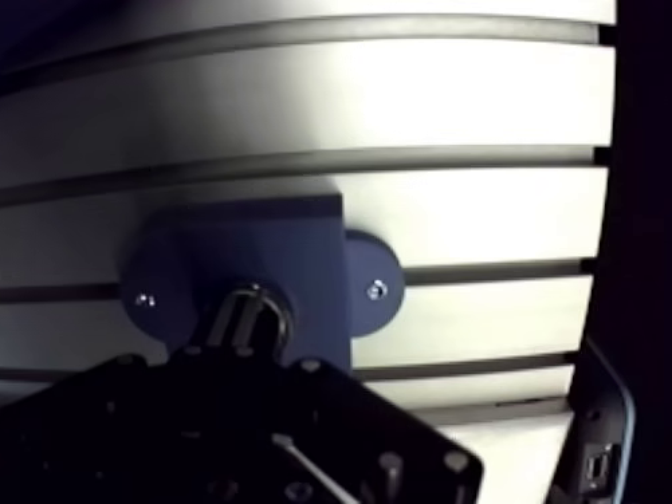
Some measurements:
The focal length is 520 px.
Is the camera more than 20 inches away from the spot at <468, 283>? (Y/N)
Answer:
N
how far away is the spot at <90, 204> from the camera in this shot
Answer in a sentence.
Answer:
Measured from the camera, the spot at <90, 204> is 7.8 inches away.
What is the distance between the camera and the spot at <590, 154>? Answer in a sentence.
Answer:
The spot at <590, 154> appears at a camera distance of 7.6 inches.
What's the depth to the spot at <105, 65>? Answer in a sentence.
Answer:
The z-distance from the camera to the spot at <105, 65> is 7.0 inches.
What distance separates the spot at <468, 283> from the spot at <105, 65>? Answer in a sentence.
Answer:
The distance from the spot at <468, 283> to the spot at <105, 65> is 6.8 inches.
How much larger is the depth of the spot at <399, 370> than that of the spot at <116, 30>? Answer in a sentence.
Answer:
Measured from the camera, the spot at <399, 370> sits behind the spot at <116, 30> by 2.7 inches.
